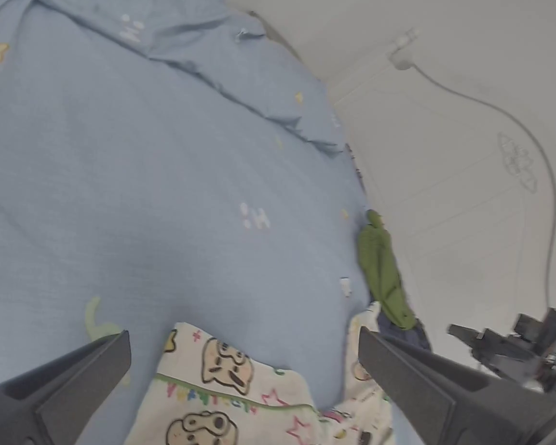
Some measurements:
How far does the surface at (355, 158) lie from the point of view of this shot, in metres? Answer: 1.015 metres
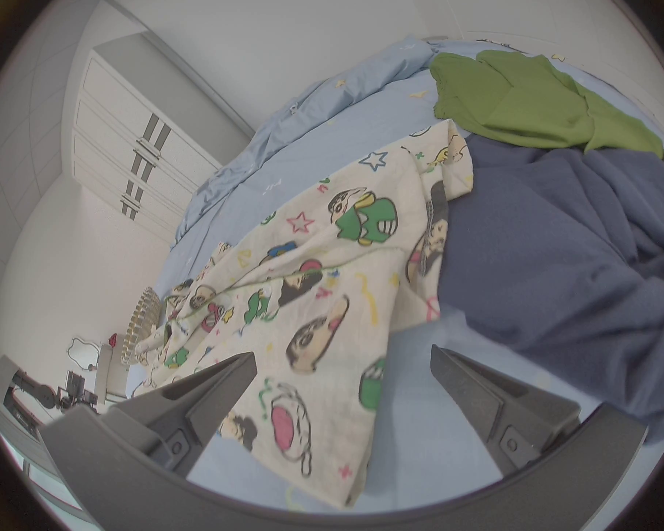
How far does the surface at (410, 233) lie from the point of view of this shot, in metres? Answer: 0.122 metres
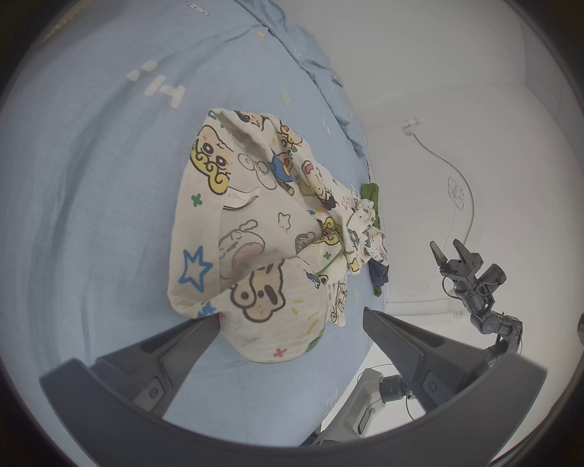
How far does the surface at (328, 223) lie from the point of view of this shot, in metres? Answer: 0.195 metres
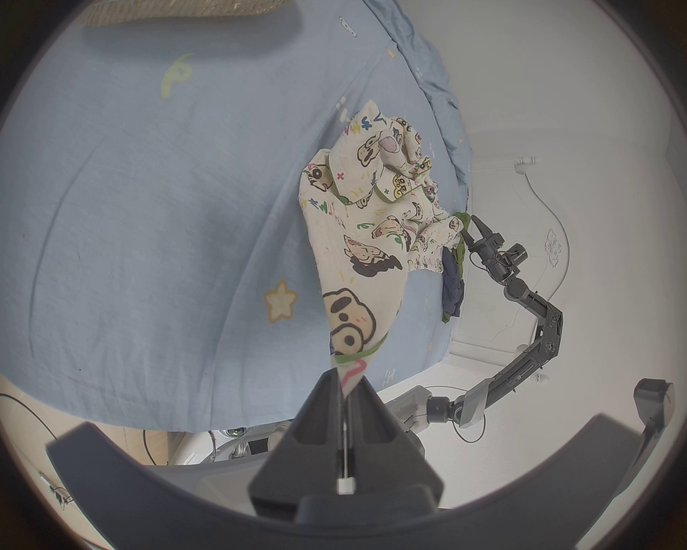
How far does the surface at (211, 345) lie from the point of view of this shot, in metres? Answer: 0.117 metres
